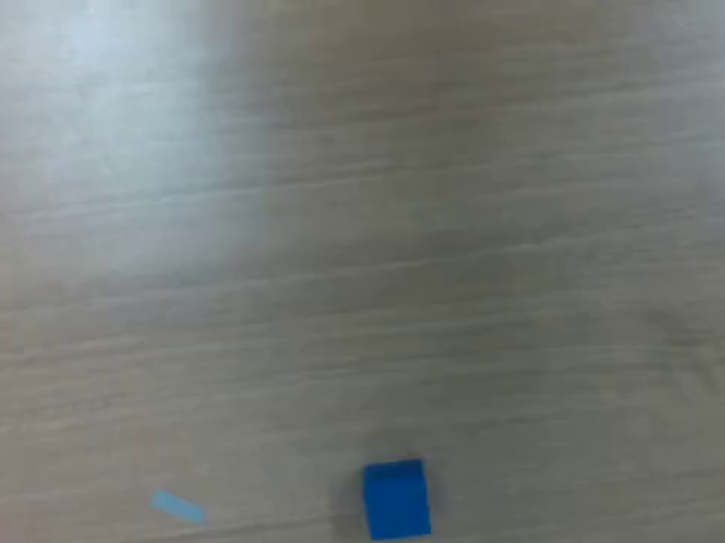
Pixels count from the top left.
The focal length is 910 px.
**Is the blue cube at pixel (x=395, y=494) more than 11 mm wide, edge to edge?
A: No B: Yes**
B

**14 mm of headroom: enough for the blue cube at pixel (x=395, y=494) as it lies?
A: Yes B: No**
B

